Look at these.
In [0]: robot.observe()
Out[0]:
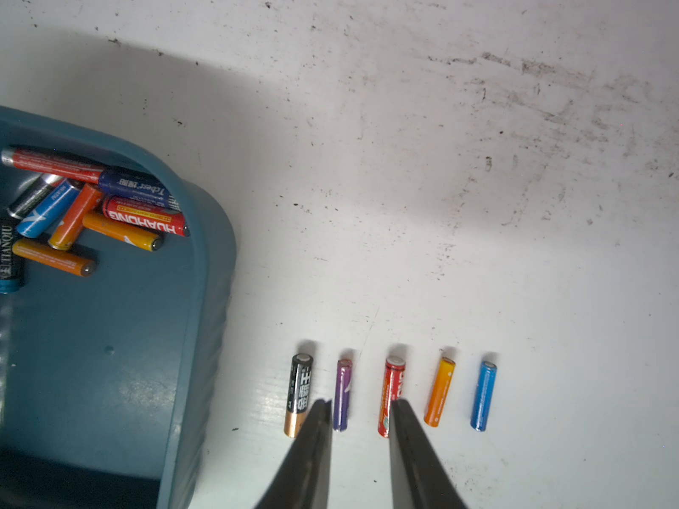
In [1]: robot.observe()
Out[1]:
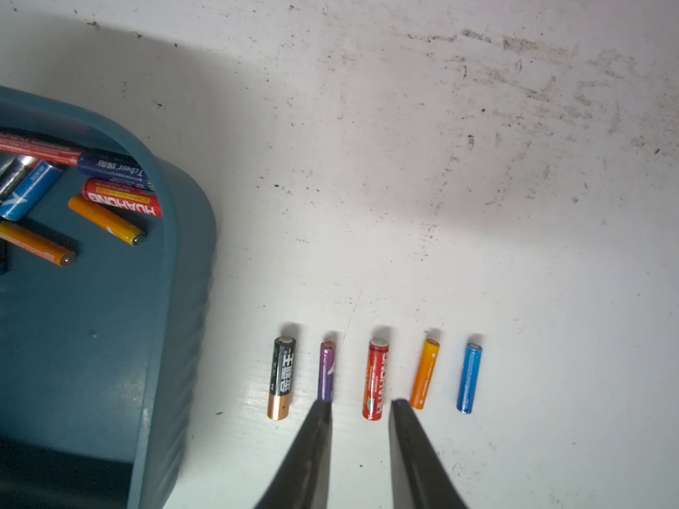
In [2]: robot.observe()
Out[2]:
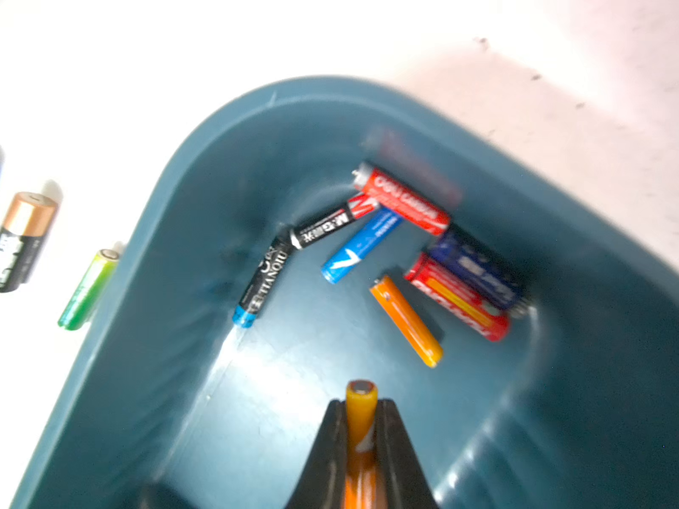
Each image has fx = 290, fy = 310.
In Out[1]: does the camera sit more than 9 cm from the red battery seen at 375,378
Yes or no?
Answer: Yes.
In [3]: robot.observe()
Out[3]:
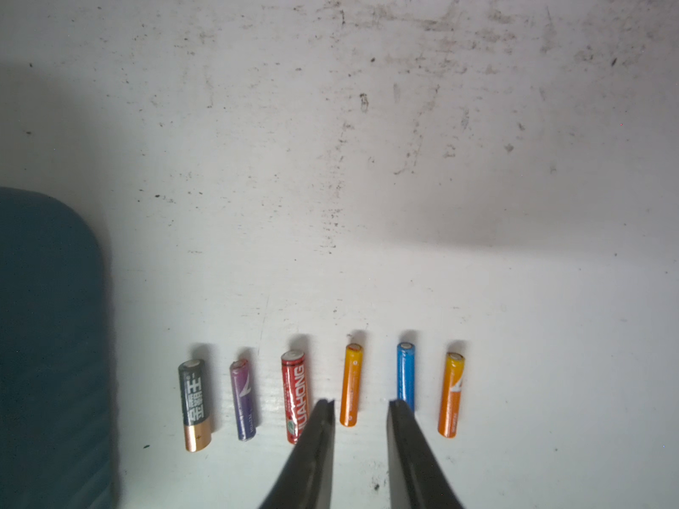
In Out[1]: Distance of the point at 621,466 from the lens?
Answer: 19.8 cm or so.
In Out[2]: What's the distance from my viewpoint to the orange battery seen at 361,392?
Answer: Roughly 8.2 cm.
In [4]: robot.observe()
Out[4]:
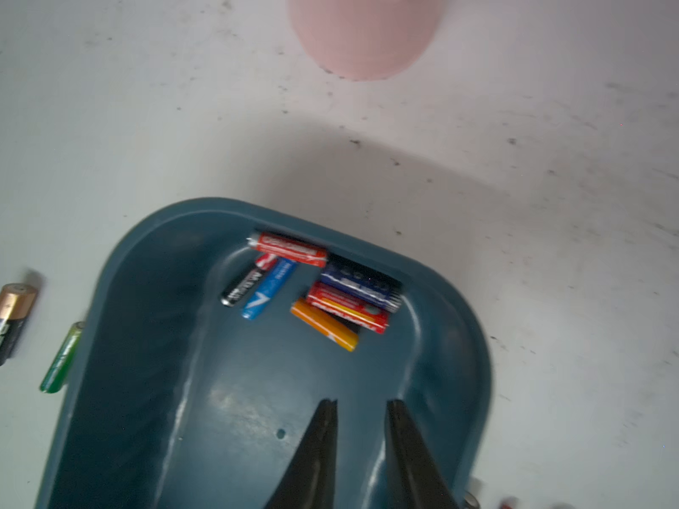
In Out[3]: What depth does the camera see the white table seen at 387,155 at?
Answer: Close to 15.2 cm.
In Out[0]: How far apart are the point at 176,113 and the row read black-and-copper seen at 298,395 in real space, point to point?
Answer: approx 18.1 cm
